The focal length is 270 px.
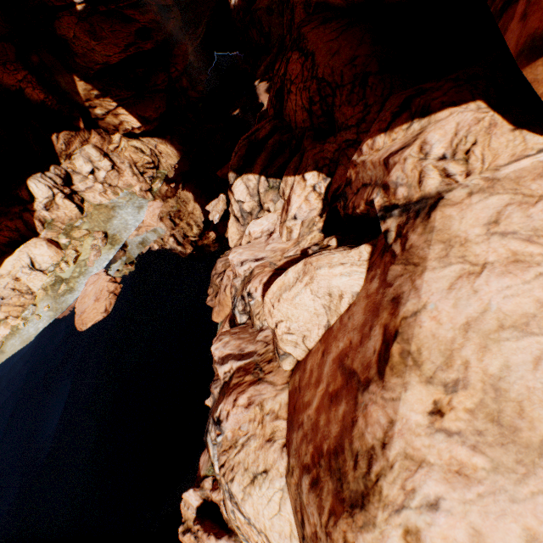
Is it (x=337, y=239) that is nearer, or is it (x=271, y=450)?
(x=271, y=450)

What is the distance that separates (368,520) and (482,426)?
1580 millimetres

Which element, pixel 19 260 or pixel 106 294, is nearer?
pixel 106 294

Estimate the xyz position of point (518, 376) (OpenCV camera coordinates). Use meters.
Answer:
(2.74, 1.16, 3.00)

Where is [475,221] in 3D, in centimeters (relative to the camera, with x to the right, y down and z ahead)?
(302, -73, 402)

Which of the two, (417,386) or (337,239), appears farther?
(337,239)

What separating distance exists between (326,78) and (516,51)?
291 inches

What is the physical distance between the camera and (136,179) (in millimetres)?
27734

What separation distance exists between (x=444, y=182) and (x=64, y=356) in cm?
2334

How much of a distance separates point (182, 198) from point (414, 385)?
26.1 metres

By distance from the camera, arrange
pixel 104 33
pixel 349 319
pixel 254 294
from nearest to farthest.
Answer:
1. pixel 349 319
2. pixel 254 294
3. pixel 104 33

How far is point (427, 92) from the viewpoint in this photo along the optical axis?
20.0 feet

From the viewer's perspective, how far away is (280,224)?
12.3 metres

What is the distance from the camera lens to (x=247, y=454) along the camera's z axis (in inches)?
212

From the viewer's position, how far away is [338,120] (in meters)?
10.6

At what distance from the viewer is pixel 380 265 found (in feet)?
16.5

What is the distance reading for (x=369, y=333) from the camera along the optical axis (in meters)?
4.35

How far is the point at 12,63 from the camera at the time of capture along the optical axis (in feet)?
68.6

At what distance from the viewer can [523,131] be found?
461 cm

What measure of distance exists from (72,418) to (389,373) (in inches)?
743

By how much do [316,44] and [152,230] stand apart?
19.1 metres

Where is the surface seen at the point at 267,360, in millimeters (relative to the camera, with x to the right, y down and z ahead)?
(-103, 2389, 7316)

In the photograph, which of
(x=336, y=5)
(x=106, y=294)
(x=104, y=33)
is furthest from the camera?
(x=104, y=33)
